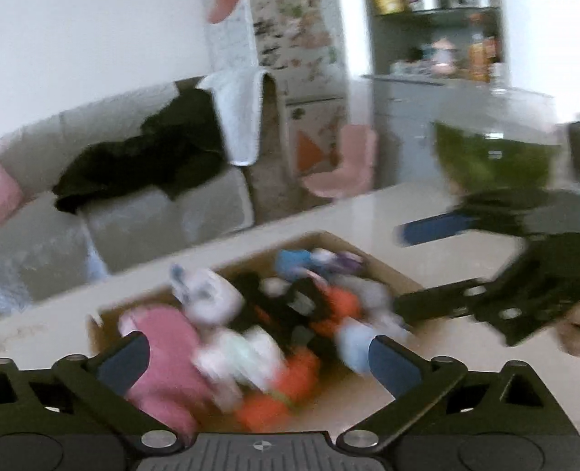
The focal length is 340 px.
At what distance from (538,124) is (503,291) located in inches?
22.86

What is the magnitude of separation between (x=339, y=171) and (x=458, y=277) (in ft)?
4.071

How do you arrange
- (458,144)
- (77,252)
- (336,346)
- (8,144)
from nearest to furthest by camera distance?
1. (336,346)
2. (458,144)
3. (77,252)
4. (8,144)

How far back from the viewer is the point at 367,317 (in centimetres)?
34.3

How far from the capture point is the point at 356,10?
1.343 metres

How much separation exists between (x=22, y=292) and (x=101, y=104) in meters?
0.938

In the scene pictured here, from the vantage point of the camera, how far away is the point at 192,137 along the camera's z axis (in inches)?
46.53

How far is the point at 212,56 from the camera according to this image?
65.43 inches

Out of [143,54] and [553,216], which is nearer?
[553,216]

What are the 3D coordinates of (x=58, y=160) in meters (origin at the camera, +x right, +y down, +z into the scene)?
(-1.028, -0.361, 1.278)

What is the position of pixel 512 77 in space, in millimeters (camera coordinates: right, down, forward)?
(781, -562, 925)

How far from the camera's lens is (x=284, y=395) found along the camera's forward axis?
25.9 centimetres

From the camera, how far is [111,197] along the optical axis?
1062 millimetres

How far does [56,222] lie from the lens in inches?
38.46

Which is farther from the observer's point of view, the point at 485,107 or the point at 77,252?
the point at 77,252

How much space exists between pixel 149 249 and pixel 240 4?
1102 mm

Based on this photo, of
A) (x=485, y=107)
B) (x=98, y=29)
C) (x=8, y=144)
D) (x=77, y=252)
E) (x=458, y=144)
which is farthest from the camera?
(x=98, y=29)

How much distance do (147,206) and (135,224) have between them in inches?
2.79

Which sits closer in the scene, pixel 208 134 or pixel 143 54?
pixel 208 134

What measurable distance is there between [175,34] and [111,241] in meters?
1.193

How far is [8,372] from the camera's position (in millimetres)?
63

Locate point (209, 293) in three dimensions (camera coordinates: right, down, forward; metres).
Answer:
(-0.080, 0.058, 0.338)

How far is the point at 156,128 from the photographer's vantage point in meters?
1.213
